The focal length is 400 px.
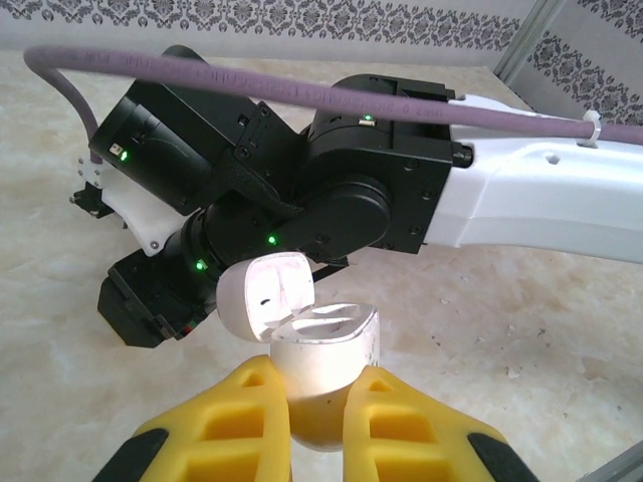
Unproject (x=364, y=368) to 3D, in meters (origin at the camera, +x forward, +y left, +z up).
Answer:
(0.088, -0.011, -0.027)

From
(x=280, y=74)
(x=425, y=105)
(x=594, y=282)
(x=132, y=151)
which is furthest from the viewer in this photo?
(x=280, y=74)

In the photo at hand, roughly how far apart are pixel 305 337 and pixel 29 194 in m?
0.433

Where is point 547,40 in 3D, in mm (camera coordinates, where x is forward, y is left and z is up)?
(844, -502, 440)

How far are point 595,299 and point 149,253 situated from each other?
53.3 cm

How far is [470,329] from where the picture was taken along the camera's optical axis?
42.6 centimetres

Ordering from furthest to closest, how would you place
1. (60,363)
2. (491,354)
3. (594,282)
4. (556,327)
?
(594,282) → (556,327) → (491,354) → (60,363)

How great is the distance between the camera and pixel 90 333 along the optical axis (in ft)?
1.079

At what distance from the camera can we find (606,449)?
375 millimetres

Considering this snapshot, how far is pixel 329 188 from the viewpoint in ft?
0.553

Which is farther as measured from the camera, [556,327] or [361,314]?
[556,327]

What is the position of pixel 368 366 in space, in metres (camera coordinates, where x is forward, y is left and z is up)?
(0.089, -0.012, -0.027)

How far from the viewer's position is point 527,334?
440 millimetres

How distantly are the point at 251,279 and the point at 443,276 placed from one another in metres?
0.411

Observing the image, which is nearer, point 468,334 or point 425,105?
point 425,105

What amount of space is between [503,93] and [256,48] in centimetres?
52.5

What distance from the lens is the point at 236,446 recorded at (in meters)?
0.059

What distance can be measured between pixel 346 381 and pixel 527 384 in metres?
0.398

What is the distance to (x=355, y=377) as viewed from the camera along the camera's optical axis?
8.4 centimetres

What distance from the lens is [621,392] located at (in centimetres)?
42.2

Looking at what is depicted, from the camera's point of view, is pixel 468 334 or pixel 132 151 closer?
pixel 132 151

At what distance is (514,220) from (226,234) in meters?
0.148

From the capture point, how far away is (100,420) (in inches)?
11.50
